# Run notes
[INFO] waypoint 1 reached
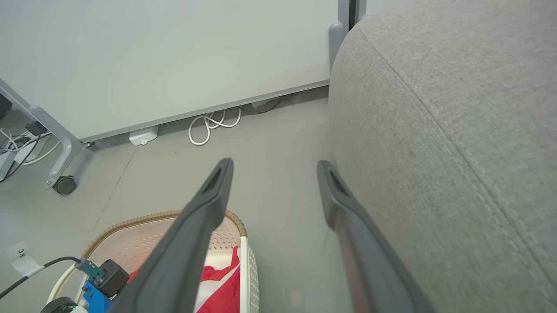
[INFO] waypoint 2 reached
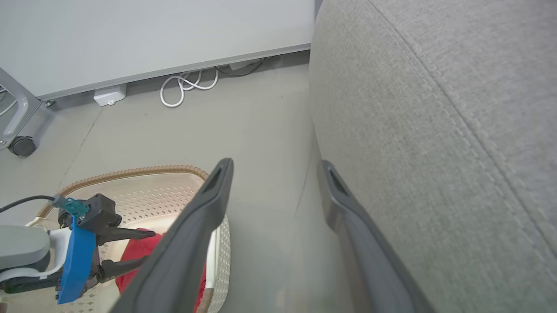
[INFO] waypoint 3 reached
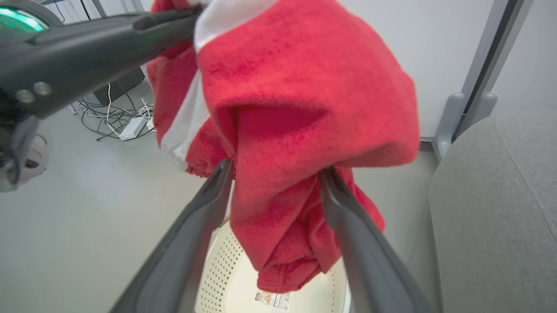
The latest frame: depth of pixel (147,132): 118.1 cm.
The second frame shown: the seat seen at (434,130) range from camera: 11.8 cm.
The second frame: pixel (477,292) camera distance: 8.7 cm.
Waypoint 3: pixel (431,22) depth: 49.4 cm.
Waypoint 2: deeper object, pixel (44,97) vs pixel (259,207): Pixel (44,97).
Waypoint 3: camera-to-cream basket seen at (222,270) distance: 49.9 cm.
